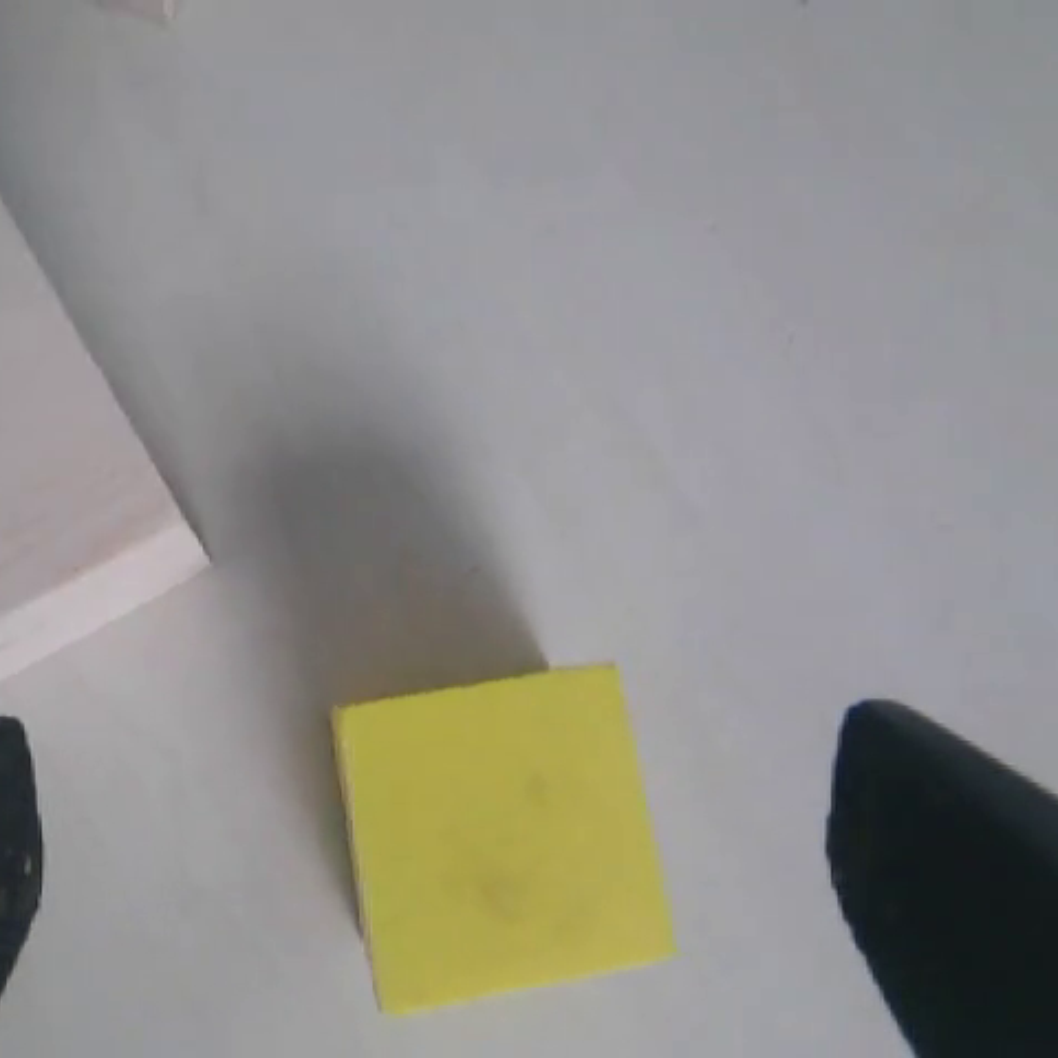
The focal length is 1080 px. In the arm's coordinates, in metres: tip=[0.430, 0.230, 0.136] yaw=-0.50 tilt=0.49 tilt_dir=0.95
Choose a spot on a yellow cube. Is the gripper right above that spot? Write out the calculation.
Yellow cube: at (505, 860)
Where the gripper would land: (385, 713)
Error right in the image ~ 0.024 m
Error up in the image ~ -0.028 m
Image right, in the arm's axes = (cos(yaw), sin(yaw)) = (cos(-0.50), sin(-0.50)) = (0.878, -0.479)
Image up, in the arm's axes = (-sin(yaw), cos(yaw)) = (0.479, 0.878)
Move = error right * image right + error up * image up = 0.024 * (0.878, -0.479) + (-0.028) * (0.479, 0.878) = (0.008, -0.036) m
Target = tip + move = (0.430, 0.230) + (0.008, -0.036) = (0.438, 0.194) m
Length of the move = sqrt(0.008**2 + (-0.036)**2) = 0.037 m
Lined up (within 0.02 m)? 0.037 >= 0.02, so no
